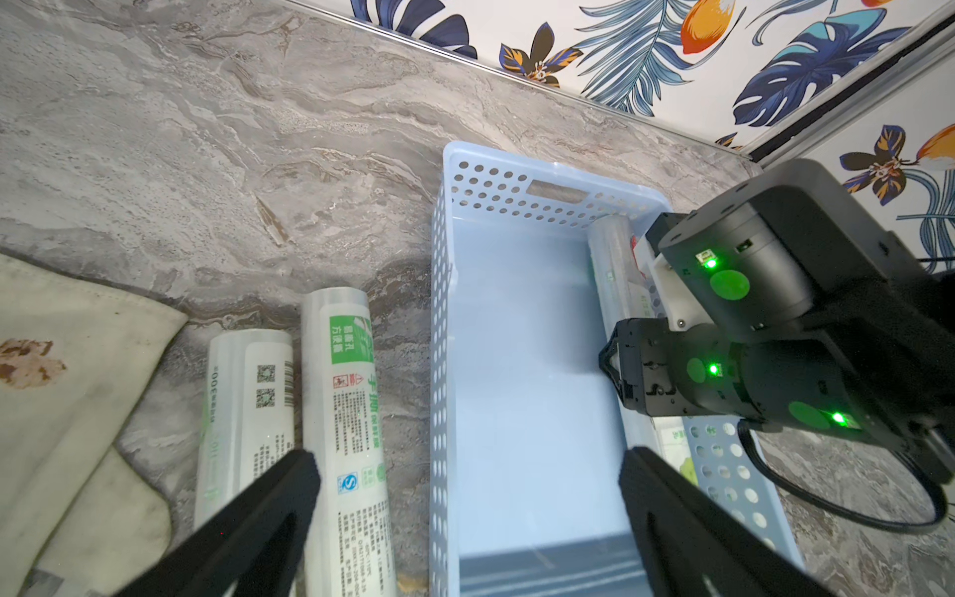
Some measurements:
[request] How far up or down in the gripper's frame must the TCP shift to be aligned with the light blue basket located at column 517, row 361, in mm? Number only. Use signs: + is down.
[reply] 114
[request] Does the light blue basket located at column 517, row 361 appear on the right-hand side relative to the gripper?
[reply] Yep
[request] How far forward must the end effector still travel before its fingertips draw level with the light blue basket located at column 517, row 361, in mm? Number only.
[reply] 184
